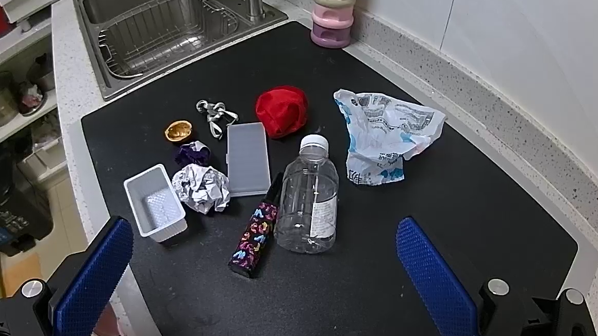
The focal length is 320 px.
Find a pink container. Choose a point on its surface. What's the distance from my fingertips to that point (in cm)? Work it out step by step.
Where the fingertips would meet: pixel (268, 220), depth ≈ 12.9 cm
Pink container: pixel (324, 37), depth ≈ 53.9 cm
Forward = object depth - fingertip depth = 53.9 - 12.9 = 41.0 cm
Right of the fingertips ≈ 10.3 cm
Down from the fingertips ≈ -20.6 cm
Distance = √(forward² + right² + down²) = √(41.0² + 10.3² + (-20.6)²) = 47.0 cm
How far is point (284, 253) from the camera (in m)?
0.313
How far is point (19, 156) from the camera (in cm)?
121.8
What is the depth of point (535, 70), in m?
0.296
